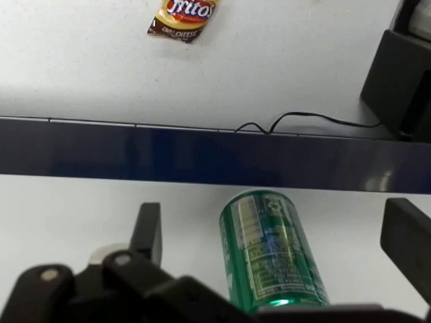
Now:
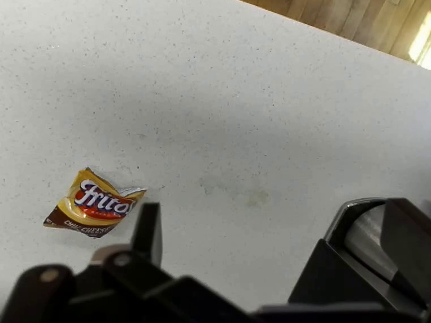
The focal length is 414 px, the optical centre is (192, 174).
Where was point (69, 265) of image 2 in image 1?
[171, 75]
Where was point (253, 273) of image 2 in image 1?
[324, 71]
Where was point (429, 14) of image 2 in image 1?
out of view
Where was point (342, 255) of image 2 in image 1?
[404, 37]
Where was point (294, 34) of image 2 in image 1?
out of view
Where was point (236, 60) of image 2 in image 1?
out of view
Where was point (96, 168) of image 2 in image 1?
out of view
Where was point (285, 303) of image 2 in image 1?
[357, 99]
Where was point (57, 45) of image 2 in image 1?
out of view
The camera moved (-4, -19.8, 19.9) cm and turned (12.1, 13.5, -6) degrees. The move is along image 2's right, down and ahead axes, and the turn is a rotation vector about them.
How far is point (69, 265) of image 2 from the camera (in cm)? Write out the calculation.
In image 1: (171, 75)
Lens distortion: small
Corrected for the turn = (171, 75) rotated by (-12.1, -13.5, 6) degrees = (78, 156)
Parallax in y = 156 - 265 = -109 px
Pixels from centre = 156 - 174 = -18 px
Depth = (focal length · move down - pixels from centre · move ahead) / parallax = (414 · (-19.8) - (-18) · 19.9) / (-109) = (-8197.2 - (-358.2)) / (-109) = -7839 / (-109) = 71.9 cm
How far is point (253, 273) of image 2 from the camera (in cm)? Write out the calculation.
In image 1: (324, 71)
Lens distortion: small
Corrected for the turn = (324, 71) rotated by (-12.1, -13.5, 6) degrees = (225, 172)
Parallax in y = 172 - 273 = -101 px
Pixels from centre = 172 - 174 = -2 px
Depth = (focal length · move down - pixels from centre · move ahead) / parallax = (414 · (-19.8) - (-2) · 19.9) / (-101) = (-8197.2 - (-39.8)) / (-101) = -8157.4 / (-101) = 80.8 cm
